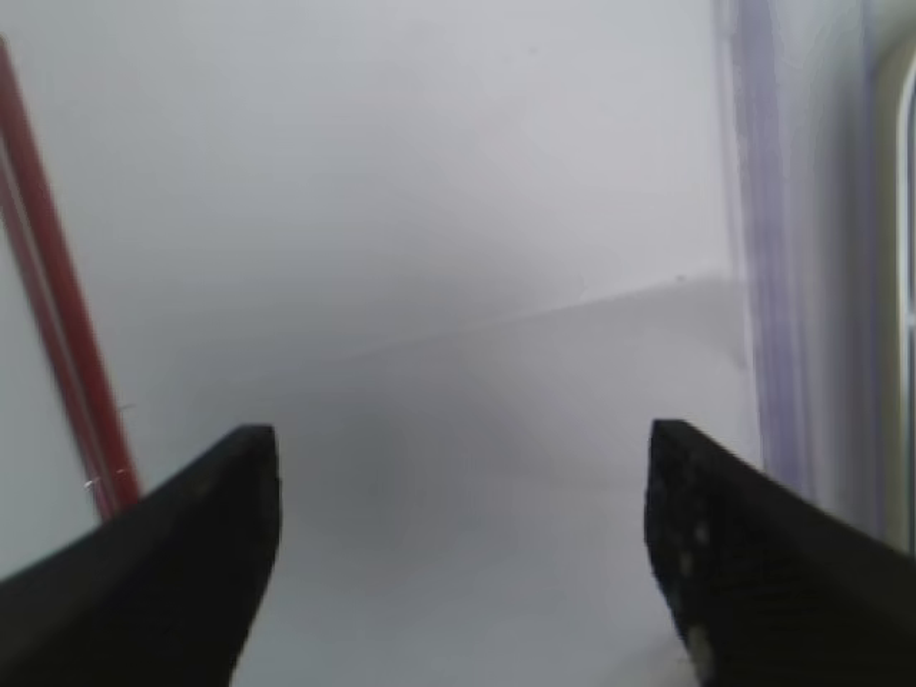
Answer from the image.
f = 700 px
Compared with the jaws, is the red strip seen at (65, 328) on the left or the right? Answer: left
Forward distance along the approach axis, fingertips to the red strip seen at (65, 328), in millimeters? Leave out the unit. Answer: 49
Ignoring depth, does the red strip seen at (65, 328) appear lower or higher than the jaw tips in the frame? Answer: higher
